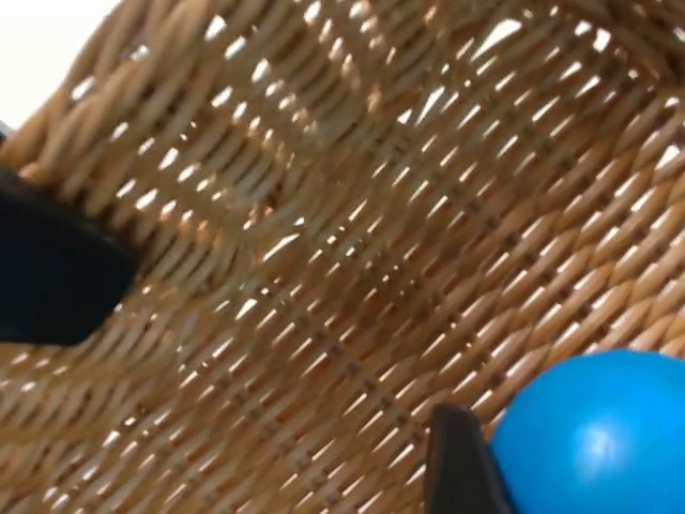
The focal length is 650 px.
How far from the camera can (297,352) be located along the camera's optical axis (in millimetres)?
186

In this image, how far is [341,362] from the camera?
0.186 meters

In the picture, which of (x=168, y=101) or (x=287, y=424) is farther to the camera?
(x=287, y=424)

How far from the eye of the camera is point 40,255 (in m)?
0.115

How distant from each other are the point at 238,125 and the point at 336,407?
0.087 metres

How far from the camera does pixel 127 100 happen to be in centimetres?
11.9

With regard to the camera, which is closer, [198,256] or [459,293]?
[198,256]

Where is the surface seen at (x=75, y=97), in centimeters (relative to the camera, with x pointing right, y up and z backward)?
(-4.8, 3.2, -11.7)

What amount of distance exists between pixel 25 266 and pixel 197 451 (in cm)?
8.7

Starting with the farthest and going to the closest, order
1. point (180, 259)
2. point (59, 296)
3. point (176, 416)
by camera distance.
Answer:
1. point (176, 416)
2. point (180, 259)
3. point (59, 296)

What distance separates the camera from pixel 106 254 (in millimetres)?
124

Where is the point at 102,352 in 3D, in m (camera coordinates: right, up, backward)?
(-0.055, -0.018, -0.150)

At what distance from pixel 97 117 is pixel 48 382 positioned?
0.210ft

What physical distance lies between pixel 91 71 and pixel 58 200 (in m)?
0.024

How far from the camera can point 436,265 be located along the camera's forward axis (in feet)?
0.602

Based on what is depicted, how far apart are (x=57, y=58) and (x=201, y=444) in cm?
18.8

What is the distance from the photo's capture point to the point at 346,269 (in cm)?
18.3

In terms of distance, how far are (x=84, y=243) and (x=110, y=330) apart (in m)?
0.034

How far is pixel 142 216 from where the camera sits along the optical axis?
133 millimetres

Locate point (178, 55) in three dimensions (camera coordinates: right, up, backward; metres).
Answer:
(-0.030, 0.040, -0.119)

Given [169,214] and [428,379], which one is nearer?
[169,214]

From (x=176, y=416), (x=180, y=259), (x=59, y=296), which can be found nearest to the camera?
(x=59, y=296)

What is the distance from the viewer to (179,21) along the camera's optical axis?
0.117 metres
